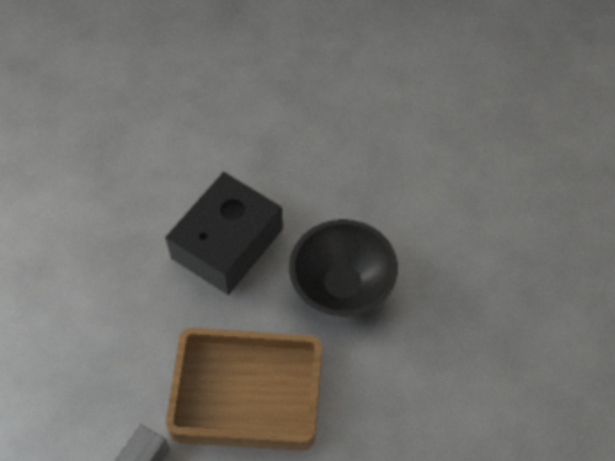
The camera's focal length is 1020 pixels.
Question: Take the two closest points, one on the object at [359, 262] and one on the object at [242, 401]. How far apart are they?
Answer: 1.8 centimetres

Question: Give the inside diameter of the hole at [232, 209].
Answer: 1.9 centimetres

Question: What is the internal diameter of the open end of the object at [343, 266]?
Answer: 7.3 centimetres

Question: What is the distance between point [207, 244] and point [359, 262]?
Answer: 11.8 centimetres

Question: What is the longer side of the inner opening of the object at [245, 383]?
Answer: 9.3 centimetres

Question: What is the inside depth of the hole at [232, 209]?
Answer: 0.9 centimetres

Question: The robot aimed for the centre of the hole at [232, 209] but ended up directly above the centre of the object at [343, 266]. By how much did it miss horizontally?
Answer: 9.5 centimetres

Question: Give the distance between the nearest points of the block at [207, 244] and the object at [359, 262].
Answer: 2.5 centimetres

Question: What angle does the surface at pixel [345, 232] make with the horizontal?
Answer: 51°

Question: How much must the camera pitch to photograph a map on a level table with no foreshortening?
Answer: 29°

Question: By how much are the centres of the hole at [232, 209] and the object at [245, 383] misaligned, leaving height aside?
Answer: 13.5 centimetres

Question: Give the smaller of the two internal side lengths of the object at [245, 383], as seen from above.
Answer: 7.0 centimetres

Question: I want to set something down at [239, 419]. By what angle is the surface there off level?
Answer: 0°

